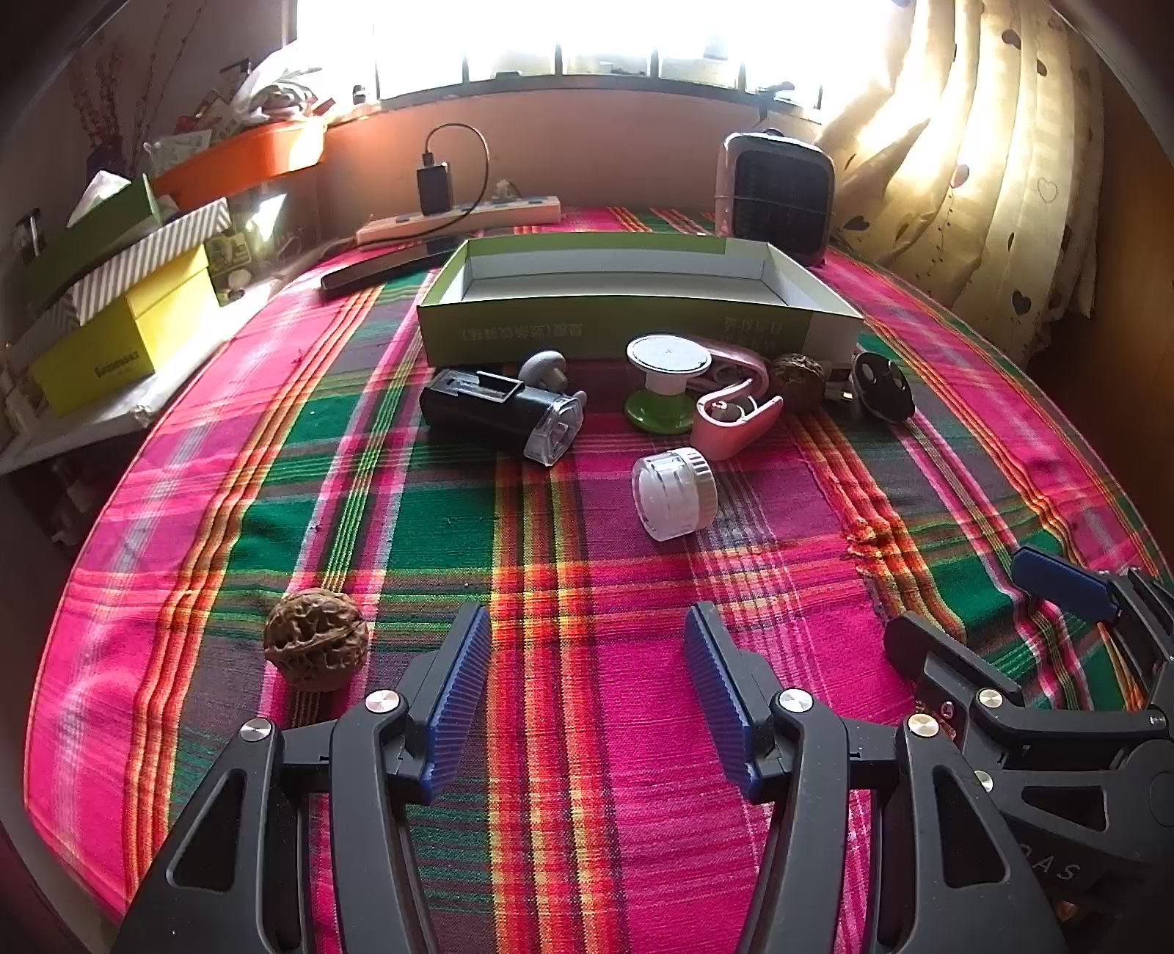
Of the two, the pink clip and the open green-and-white cardboard box, the one nearest the camera is the pink clip.
Of the small grey heater and the walnut, the one farther from the camera is the small grey heater.
From the viewpoint of this photo, the black oval disc is 0.194 metres away.
From the viewpoint of this photo, the black bike light is 0.166 metres away.
Edge to edge, the white ribbed cap spans 0.025 metres.
